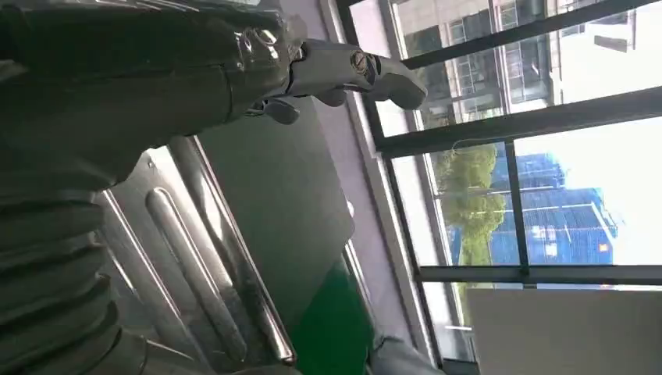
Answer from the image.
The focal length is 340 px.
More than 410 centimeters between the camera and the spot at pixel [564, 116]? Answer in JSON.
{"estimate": false}
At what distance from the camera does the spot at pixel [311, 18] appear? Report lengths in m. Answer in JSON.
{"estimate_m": 1.878}
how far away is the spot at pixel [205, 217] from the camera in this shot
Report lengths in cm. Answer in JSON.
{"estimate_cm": 31.4}
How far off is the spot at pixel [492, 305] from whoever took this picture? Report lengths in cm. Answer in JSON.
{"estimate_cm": 261.6}
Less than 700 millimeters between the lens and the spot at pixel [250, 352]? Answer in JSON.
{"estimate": true}
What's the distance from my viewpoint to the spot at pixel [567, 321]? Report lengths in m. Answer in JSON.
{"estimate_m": 2.413}
